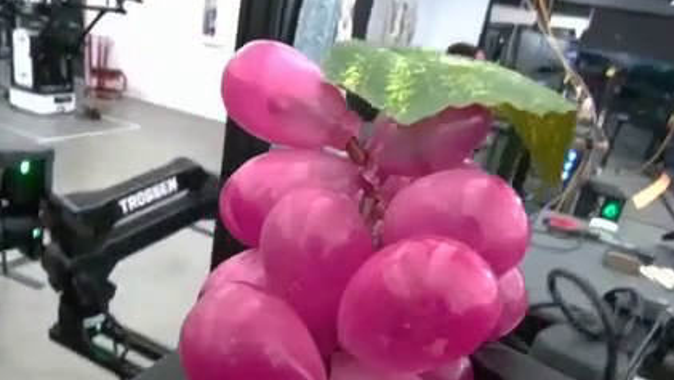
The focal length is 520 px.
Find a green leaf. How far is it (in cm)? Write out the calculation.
Location: (413, 82)
Opposite edges: (333, 46), (570, 143)
Apparent size = √((570 - 333)² + (143 - 46)²) = 256 px
Actual size ≈ 4.5 cm
Depth = focal length · actual size / apparent size = 520 · 4.5 / 256 = 9.1 cm
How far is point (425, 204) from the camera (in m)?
0.079
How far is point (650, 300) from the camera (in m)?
0.555
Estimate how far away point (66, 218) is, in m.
0.637
